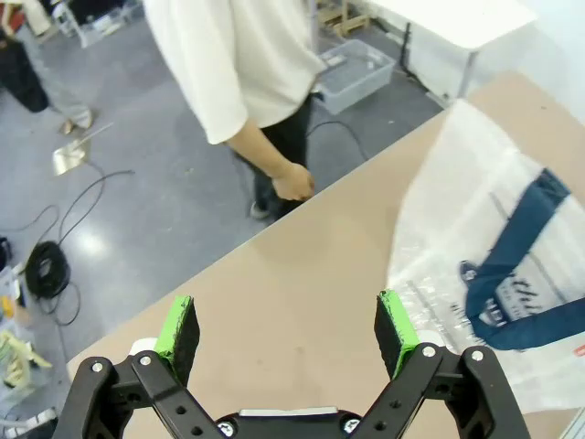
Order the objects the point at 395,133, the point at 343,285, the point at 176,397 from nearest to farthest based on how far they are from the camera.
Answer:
the point at 176,397, the point at 343,285, the point at 395,133

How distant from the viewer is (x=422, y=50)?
1682 mm

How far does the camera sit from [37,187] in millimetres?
1924

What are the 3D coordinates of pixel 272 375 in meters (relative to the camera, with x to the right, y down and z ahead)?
(-0.025, 0.209, 0.425)

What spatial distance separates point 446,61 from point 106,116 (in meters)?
2.32

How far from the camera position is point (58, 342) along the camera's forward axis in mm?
1388

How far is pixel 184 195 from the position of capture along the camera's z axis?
1690 millimetres

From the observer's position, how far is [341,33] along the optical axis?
2.18 meters

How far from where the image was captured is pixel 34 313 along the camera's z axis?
1476 millimetres

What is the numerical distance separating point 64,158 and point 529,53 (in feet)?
9.45

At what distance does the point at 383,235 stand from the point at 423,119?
1.50 meters

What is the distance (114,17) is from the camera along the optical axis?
285.6 cm

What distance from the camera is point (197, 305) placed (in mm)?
482

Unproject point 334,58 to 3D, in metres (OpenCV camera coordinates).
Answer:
(0.277, -1.065, 1.958)

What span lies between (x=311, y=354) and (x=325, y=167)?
51.51 inches

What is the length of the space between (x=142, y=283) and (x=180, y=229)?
33.2cm

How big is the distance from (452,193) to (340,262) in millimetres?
201

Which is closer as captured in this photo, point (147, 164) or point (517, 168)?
point (517, 168)

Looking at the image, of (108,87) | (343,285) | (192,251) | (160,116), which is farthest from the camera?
(108,87)

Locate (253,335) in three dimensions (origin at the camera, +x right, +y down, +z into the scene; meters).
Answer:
(-0.054, 0.159, 0.454)

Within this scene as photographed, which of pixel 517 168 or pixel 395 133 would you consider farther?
pixel 395 133

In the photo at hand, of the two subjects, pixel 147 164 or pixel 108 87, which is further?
pixel 108 87

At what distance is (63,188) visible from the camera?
1.86m
